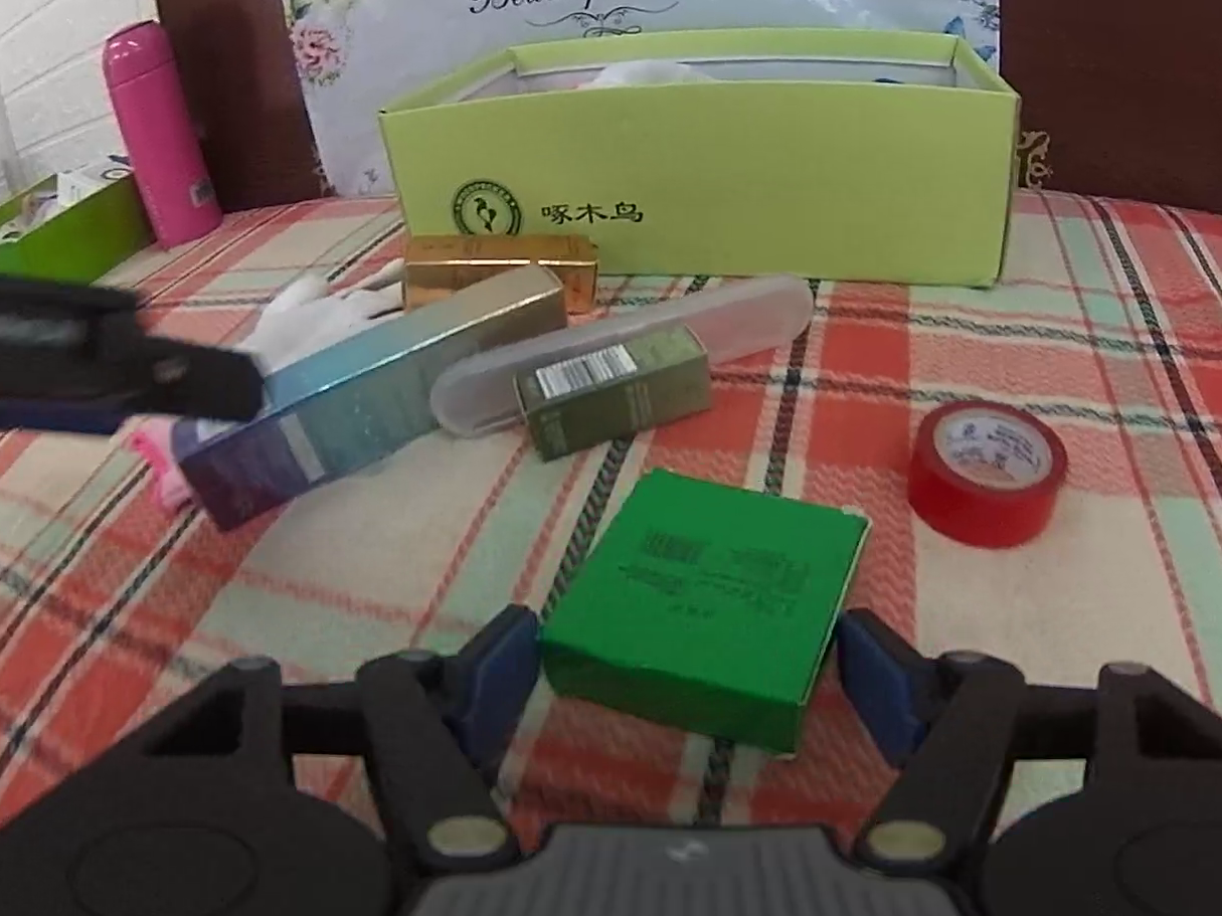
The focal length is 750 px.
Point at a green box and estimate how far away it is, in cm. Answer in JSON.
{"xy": [702, 607], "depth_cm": 13.8}
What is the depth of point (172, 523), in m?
0.230
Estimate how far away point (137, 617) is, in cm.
19.1
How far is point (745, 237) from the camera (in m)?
0.311
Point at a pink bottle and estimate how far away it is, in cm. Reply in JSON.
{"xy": [138, 58], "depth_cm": 40.7}
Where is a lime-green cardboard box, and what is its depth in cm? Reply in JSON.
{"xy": [814, 167], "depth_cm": 28.4}
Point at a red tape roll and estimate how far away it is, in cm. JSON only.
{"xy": [987, 472], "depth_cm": 19.6}
